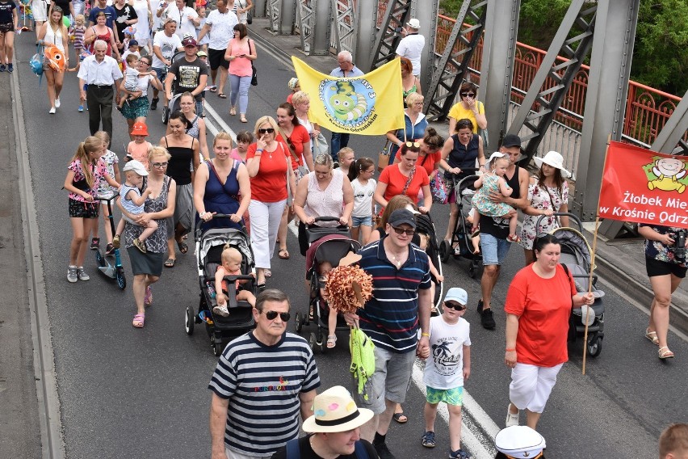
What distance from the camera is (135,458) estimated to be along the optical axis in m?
8.36

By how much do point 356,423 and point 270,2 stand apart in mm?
26999

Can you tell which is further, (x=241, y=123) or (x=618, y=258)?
(x=241, y=123)

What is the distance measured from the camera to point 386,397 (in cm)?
830

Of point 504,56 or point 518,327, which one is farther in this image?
point 504,56

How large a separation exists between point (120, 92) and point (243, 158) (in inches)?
194

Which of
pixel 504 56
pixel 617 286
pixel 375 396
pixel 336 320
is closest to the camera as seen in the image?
pixel 375 396

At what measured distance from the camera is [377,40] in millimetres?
23203

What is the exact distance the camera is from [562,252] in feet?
36.2

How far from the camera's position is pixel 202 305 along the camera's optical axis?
10.7 metres

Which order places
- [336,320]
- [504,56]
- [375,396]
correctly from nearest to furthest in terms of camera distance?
[375,396], [336,320], [504,56]

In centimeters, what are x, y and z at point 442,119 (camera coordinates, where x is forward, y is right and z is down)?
(2097, 196, -220)

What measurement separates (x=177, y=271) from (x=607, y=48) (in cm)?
646

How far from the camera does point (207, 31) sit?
2227 cm

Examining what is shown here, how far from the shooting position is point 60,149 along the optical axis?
17578 mm

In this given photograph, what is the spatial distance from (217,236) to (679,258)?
4668mm

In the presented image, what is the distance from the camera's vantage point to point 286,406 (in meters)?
6.55

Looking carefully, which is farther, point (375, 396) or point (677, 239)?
point (677, 239)

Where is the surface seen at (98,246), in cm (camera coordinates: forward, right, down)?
(1272, -297, 20)

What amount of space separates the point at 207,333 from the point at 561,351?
395 cm

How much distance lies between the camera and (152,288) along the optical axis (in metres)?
12.1

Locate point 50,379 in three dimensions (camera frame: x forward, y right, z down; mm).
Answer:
(9688, -2704, 1380)

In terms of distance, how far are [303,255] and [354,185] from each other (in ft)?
4.25
